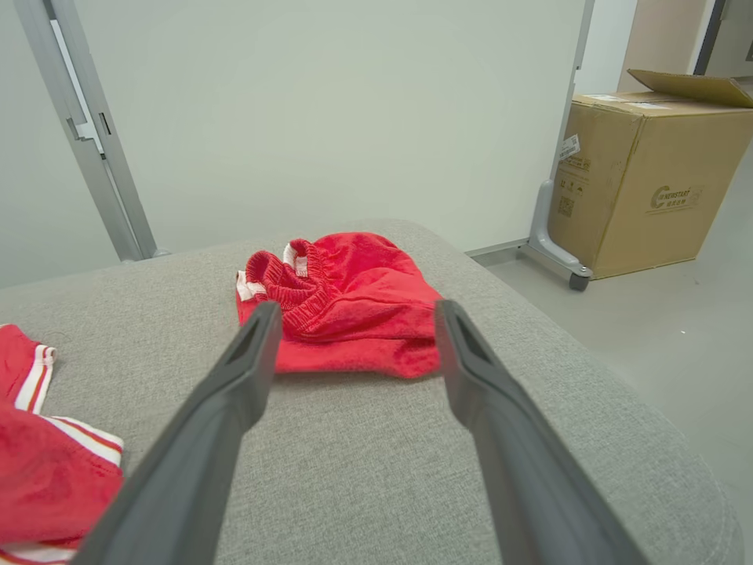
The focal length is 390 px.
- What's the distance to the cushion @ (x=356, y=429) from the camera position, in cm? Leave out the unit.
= 24
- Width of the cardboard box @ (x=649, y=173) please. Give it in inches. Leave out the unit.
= 16
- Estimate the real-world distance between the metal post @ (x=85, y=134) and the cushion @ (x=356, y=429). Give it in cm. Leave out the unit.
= 62
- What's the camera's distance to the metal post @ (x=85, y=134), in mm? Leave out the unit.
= 585
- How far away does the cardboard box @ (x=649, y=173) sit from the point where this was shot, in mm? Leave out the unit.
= 837
